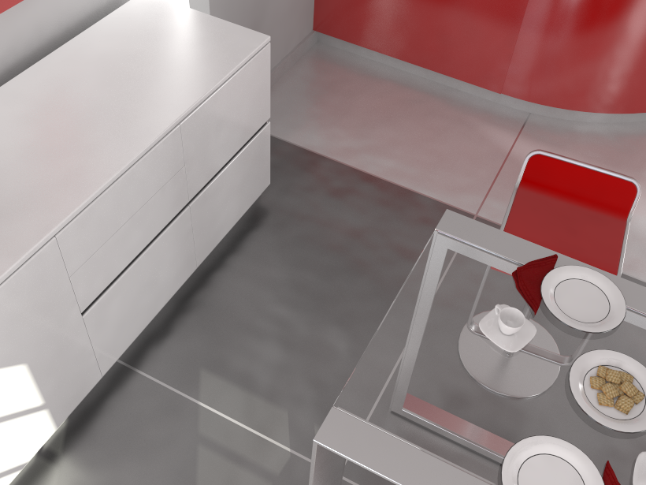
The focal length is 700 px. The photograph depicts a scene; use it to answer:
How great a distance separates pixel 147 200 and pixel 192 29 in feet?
2.53

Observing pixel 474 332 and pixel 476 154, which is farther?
pixel 476 154

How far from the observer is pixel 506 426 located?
4.99 feet

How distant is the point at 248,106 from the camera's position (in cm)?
279

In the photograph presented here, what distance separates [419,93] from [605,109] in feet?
3.37

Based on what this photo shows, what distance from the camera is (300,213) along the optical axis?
3319 mm

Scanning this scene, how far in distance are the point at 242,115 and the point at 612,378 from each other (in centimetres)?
173

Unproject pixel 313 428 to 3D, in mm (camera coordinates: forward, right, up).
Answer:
(2580, -33, -686)

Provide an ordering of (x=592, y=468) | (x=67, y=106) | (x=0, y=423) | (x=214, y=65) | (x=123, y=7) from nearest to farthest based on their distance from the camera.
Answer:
1. (x=592, y=468)
2. (x=0, y=423)
3. (x=67, y=106)
4. (x=214, y=65)
5. (x=123, y=7)

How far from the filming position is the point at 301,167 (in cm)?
354

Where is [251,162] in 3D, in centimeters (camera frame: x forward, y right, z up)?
(302, -31, 34)

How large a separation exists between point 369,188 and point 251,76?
3.22 ft

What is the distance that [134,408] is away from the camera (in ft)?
8.51

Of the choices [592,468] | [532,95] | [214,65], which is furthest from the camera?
[532,95]

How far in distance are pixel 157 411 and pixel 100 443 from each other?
224 millimetres

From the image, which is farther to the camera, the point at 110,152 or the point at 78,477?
the point at 78,477

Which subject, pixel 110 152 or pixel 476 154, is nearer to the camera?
pixel 110 152

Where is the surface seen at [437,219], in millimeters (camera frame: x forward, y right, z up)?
(3344, 551, 110)

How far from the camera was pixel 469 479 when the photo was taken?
1433mm

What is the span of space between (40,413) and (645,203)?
292 cm

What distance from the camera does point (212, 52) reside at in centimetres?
263

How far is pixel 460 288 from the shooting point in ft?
5.82

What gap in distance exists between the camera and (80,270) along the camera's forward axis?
218cm
